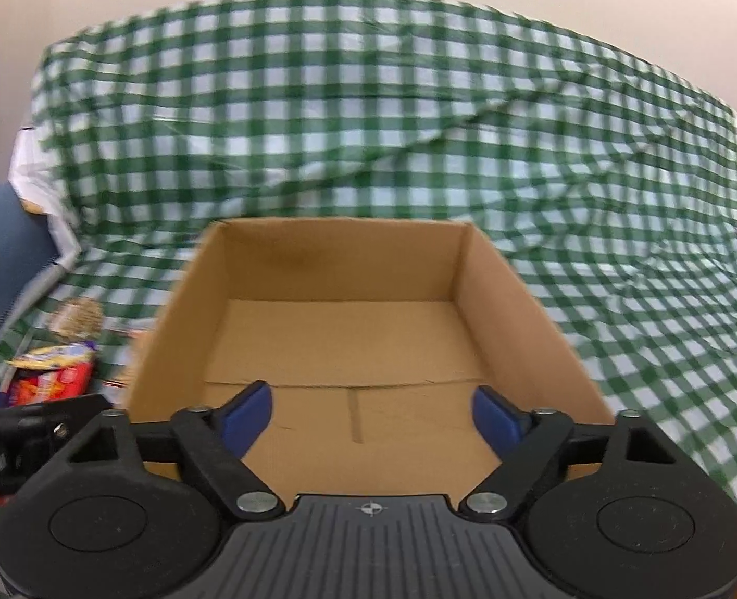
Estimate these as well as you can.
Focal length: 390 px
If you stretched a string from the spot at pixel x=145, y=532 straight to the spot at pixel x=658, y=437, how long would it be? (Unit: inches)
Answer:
Approximately 4.1 in.
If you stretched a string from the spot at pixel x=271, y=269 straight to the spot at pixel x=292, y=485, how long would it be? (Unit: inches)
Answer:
Approximately 9.4 in.
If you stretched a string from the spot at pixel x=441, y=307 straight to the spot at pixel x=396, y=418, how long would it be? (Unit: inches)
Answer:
Approximately 6.9 in.
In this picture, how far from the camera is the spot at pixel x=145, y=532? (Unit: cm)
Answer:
The depth is 4.4 cm.
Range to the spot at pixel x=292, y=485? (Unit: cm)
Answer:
Looks like 26.4 cm.
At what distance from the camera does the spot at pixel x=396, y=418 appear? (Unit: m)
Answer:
About 0.321 m.
